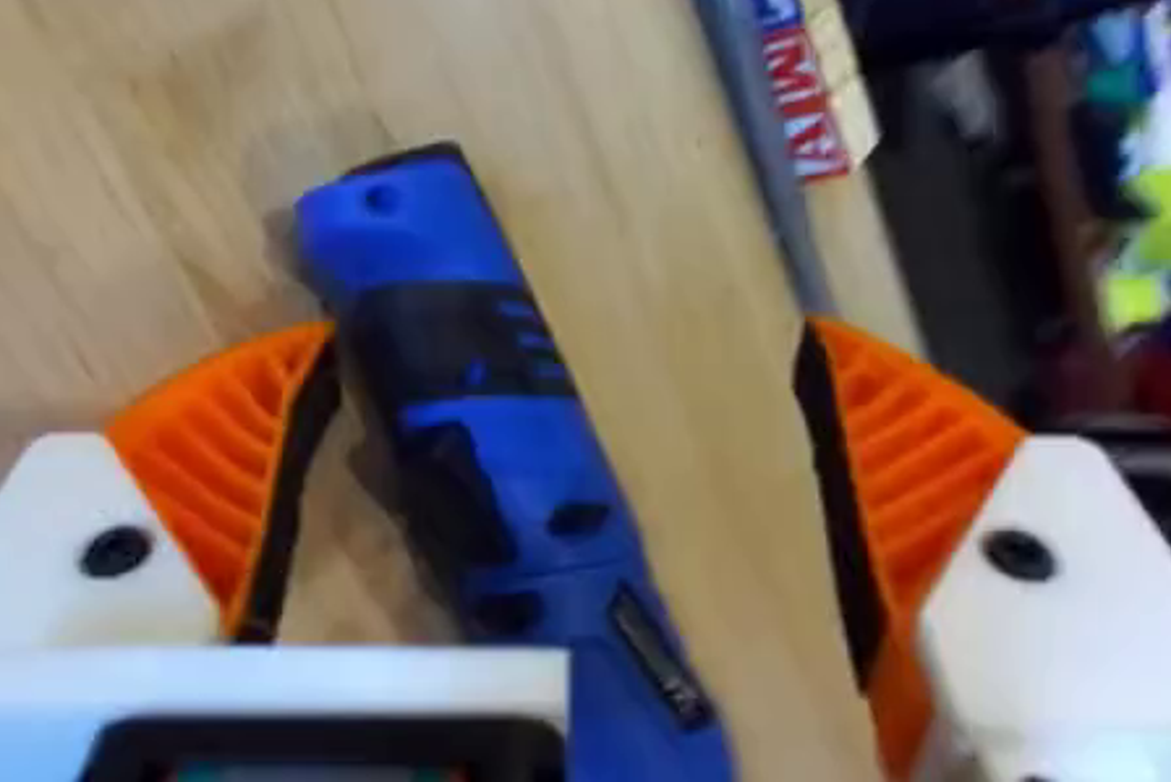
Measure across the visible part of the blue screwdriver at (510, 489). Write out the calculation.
True span ≈ 4.8 cm
Edge pixels: (407, 535), (600, 449)
Span in pixels = √((600 - 407)² + (535 - 449)²) = 211 px
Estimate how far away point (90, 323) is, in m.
0.17
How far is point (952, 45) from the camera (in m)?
1.22
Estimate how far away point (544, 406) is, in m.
0.21
